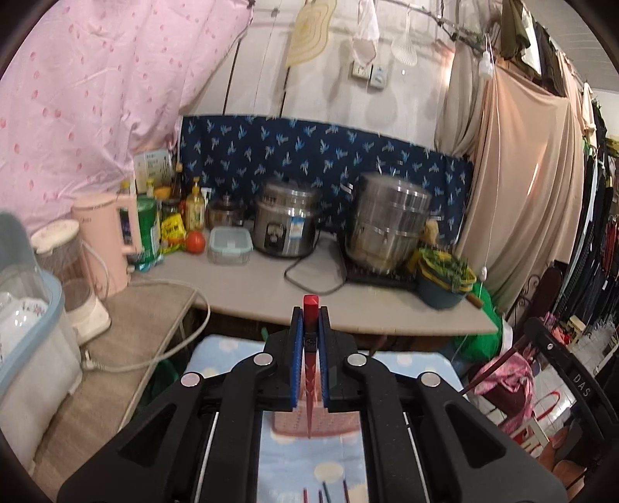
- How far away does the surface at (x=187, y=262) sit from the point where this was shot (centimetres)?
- Its depth is about 72.6 centimetres.
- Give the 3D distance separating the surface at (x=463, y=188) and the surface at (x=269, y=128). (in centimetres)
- The distance is about 96.5 centimetres.
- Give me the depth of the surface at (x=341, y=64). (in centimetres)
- It's 88.3 centimetres away.
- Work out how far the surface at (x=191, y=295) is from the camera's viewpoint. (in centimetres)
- Approximately 55.4 centimetres.
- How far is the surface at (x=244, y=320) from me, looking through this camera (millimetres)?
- 642 millimetres from the camera.
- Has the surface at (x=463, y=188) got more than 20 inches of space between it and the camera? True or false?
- true
